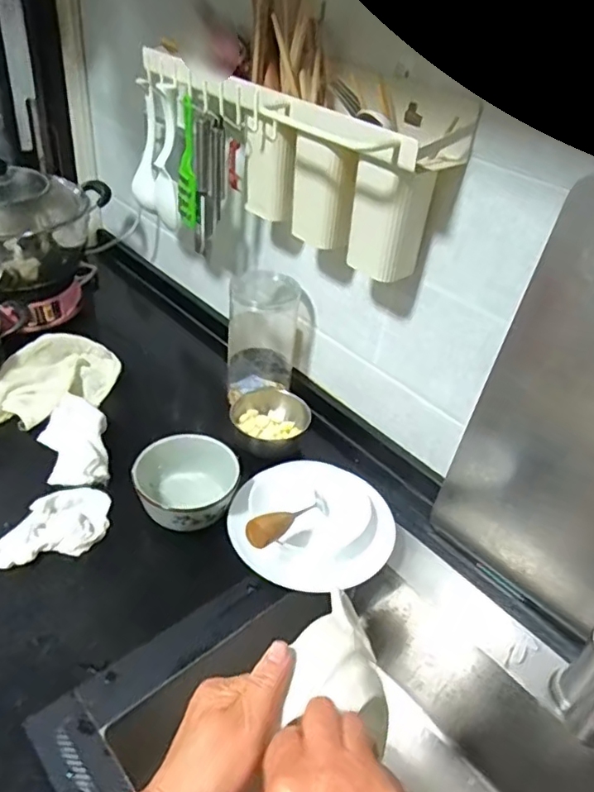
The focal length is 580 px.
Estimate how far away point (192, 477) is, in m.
0.668
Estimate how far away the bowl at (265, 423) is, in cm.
81.0
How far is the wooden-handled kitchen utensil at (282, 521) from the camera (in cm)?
66.3
